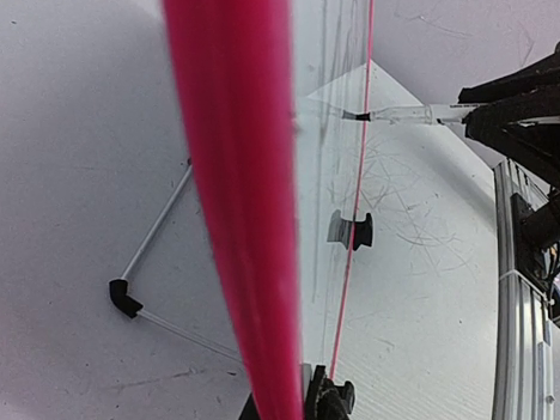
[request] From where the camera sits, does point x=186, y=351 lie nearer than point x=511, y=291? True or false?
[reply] true
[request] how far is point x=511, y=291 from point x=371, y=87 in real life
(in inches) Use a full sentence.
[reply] The direct distance between point x=371, y=87 and point x=511, y=291 works out to 14.2 inches.
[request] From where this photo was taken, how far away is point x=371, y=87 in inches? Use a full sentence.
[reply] The camera sees point x=371, y=87 at a depth of 23.4 inches.
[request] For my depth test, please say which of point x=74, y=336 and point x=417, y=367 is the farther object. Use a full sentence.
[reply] Looking at point x=74, y=336 and point x=417, y=367, the one further back is point x=417, y=367.
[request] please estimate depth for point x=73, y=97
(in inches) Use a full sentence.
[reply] From where the picture was taken, point x=73, y=97 is about 11.8 inches away.
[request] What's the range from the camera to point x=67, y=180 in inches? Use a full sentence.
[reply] In camera coordinates, point x=67, y=180 has a depth of 10.3 inches.
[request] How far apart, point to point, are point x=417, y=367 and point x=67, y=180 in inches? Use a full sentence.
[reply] The distance of point x=417, y=367 from point x=67, y=180 is about 12.5 inches.
